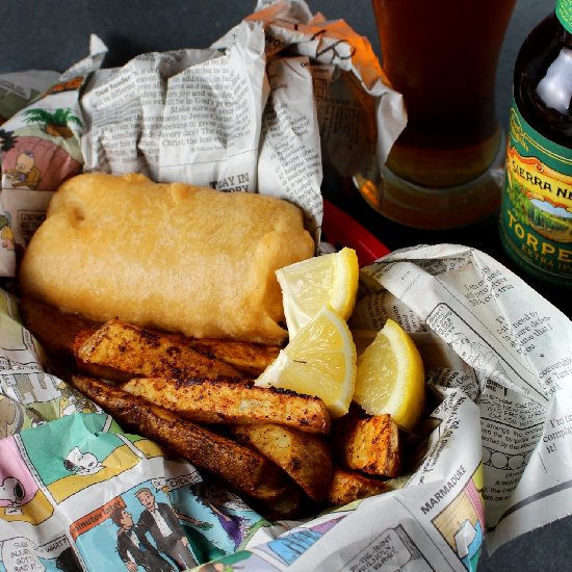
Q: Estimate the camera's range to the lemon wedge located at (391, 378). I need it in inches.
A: The lemon wedge located at (391, 378) has a depth from the camera of 22.0 inches.
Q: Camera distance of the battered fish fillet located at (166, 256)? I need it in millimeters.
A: The battered fish fillet located at (166, 256) appears at a camera distance of 607 millimeters.
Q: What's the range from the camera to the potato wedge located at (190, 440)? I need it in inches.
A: The potato wedge located at (190, 440) appears at a camera distance of 21.5 inches.
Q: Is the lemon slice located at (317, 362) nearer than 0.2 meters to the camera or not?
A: no
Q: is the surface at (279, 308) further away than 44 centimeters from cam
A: yes
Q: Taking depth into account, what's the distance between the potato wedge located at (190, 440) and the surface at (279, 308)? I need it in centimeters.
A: The estimated distance from the surface at (279, 308) to the potato wedge located at (190, 440) is 8.1 centimeters.
